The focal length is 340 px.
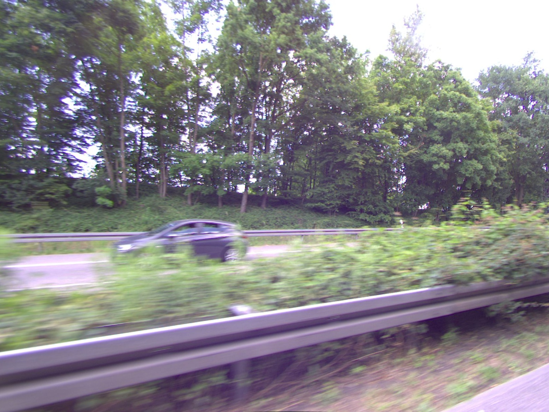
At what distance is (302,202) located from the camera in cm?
2533

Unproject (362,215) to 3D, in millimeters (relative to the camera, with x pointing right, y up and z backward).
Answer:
(6570, -704, -24923)

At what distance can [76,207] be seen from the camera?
58.2ft

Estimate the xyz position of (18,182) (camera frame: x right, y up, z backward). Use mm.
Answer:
(-11867, 1031, -16287)

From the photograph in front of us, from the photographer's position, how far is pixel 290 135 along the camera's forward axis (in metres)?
22.7

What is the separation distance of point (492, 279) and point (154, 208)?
18379 mm

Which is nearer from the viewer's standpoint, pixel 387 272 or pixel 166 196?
pixel 387 272

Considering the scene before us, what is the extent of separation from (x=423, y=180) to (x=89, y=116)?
2701 cm

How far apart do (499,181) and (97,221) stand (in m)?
35.4

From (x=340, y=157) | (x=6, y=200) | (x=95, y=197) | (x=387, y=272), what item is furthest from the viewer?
(x=340, y=157)

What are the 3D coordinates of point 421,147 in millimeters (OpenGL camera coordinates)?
(11251, 4300, -25341)

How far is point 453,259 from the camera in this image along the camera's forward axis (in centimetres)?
326

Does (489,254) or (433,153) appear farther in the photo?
(433,153)

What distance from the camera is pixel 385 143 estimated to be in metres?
21.6

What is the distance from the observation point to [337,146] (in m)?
24.2

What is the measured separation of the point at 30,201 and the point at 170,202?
22.2 ft

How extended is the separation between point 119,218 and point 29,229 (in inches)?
147

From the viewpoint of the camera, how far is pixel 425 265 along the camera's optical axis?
344cm

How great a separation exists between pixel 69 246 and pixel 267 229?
27.0 feet

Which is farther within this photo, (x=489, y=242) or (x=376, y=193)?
(x=376, y=193)

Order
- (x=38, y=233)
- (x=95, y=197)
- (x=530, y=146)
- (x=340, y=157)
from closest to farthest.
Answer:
(x=38, y=233) < (x=95, y=197) < (x=340, y=157) < (x=530, y=146)

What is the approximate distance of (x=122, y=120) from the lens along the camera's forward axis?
18.3 meters

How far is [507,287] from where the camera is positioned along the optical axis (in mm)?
3934
